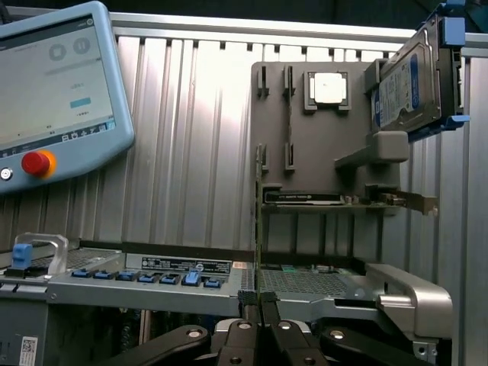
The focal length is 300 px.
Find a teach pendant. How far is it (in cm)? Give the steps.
Pixel: (53, 91)
Edge pixels: (36, 15), (70, 177)
Span in pixels = √((70 - 36)² + (177 - 15)²) = 166 px
Real span ≈ 22.8 cm
Depth = focal length × real span / span in pixels = 300 × 22.8 / 166 = 41.2 cm
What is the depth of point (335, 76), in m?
0.41
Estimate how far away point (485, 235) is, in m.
0.42
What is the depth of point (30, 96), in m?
0.40
